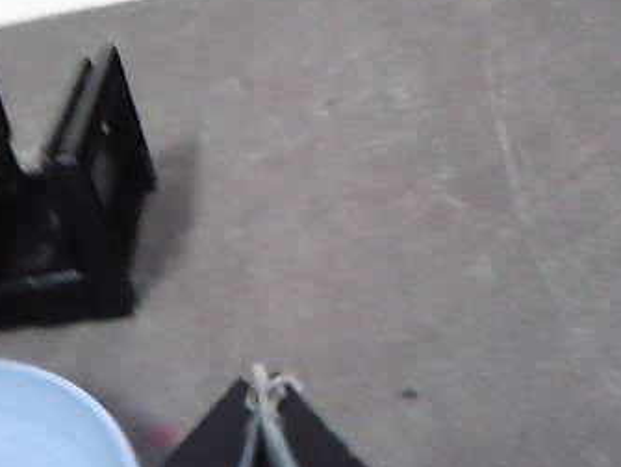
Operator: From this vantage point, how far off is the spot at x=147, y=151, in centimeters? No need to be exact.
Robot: approximately 44 cm
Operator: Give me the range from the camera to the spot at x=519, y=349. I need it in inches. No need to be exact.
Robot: approximately 12 in
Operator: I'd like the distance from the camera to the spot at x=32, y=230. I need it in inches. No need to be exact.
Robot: approximately 16 in
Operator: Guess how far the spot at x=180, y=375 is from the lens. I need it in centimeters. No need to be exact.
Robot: approximately 32 cm
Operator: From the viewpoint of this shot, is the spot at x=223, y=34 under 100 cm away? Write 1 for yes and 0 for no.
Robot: 1
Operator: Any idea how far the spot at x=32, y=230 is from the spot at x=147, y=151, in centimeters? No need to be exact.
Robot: approximately 7 cm
